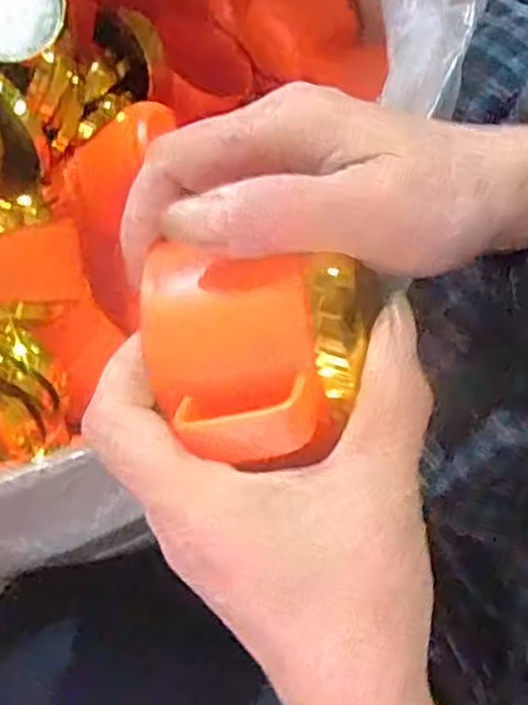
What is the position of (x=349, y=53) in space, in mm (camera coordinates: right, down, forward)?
(67, -224, 577)

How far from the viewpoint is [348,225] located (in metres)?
0.217

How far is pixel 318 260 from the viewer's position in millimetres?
220

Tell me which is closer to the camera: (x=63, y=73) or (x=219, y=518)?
(x=219, y=518)

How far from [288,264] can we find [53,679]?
1.063 ft

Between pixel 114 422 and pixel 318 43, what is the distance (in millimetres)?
465

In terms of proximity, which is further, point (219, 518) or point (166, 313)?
point (166, 313)

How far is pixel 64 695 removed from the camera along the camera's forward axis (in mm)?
415

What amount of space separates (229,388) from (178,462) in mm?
30

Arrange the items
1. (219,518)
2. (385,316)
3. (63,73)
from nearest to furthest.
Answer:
(219,518), (385,316), (63,73)

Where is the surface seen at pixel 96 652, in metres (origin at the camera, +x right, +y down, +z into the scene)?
(-0.103, 0.187, 0.439)

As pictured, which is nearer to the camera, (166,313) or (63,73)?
(166,313)

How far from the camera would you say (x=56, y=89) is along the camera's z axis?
572 millimetres

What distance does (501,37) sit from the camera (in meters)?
0.478

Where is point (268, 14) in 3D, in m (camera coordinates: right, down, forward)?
(0.006, -0.268, 0.616)

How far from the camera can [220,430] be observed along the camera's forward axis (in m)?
0.209

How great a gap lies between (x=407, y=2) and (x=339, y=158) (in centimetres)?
24.4

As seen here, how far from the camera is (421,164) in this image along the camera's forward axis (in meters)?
0.218

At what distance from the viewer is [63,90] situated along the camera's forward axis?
1.888 feet

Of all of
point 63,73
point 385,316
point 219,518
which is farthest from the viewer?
point 63,73

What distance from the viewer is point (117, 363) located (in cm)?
22.5

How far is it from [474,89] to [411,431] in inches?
13.12

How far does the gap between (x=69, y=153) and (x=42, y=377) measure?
18.4 centimetres
